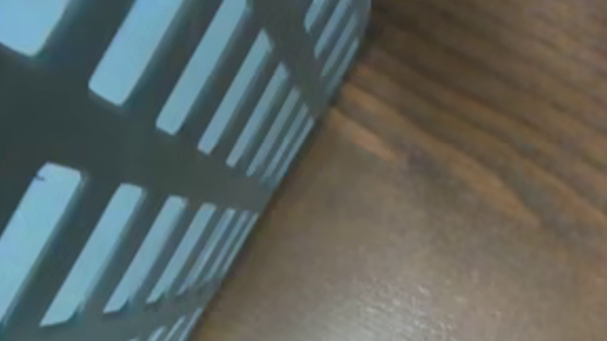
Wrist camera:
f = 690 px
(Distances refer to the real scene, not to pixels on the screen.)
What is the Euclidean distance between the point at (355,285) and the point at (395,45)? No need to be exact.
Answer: About 10 cm.
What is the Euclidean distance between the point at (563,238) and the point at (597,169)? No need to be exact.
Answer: About 3 cm.
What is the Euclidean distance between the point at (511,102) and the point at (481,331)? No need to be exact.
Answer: About 9 cm.
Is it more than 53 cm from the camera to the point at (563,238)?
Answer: No.
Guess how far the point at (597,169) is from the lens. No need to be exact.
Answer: About 26 cm.
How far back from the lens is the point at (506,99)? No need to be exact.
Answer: About 27 cm.
